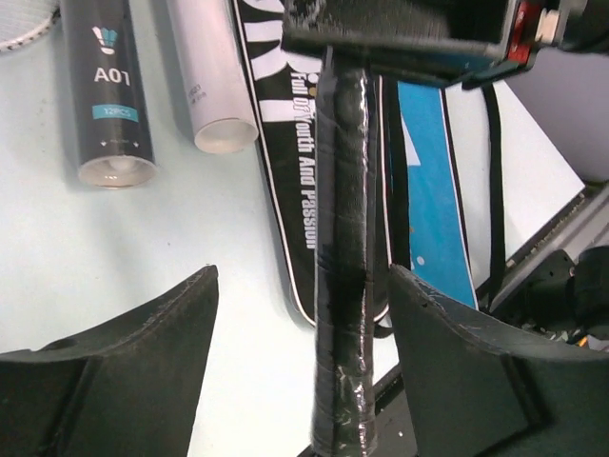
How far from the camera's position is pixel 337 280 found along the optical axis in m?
0.141

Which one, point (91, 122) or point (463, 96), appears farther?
point (463, 96)

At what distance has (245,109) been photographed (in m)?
0.372

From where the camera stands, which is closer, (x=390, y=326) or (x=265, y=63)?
(x=390, y=326)

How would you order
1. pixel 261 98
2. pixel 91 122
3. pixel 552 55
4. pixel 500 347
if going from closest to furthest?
pixel 500 347
pixel 91 122
pixel 261 98
pixel 552 55

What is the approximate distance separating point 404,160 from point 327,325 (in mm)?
367

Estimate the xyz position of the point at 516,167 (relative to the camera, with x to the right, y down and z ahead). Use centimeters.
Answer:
(32.1, -9.2, 55.4)

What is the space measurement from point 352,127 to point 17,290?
331 mm

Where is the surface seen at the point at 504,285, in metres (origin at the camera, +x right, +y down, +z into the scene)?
(0.260, 0.074, 0.474)

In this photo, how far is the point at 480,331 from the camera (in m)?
0.081

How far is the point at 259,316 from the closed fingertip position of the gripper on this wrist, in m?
0.237

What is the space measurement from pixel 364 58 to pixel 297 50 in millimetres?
29

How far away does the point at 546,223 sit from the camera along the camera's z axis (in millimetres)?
539

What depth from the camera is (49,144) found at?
0.362 m

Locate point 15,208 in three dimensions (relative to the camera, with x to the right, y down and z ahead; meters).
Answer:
(-0.265, -0.018, 0.335)

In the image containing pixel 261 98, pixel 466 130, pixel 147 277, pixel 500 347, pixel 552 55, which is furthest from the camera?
pixel 552 55

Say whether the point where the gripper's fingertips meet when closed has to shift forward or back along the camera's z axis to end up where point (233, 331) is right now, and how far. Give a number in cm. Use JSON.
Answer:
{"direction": "forward", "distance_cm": 21.0}

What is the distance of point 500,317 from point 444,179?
7.32 inches

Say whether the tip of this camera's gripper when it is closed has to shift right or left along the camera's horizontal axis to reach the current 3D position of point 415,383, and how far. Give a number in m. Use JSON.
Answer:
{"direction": "right", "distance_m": 0.036}

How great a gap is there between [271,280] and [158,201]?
0.141 metres

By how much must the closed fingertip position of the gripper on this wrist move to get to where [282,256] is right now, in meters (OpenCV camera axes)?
(-0.023, 0.013, 0.248)

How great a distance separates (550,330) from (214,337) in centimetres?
40.1

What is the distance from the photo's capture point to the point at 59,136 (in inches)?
14.43

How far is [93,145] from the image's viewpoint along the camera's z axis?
31.2 centimetres

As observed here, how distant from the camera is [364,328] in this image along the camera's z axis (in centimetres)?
14.0

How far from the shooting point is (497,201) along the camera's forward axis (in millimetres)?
515

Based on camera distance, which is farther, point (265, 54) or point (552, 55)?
point (552, 55)
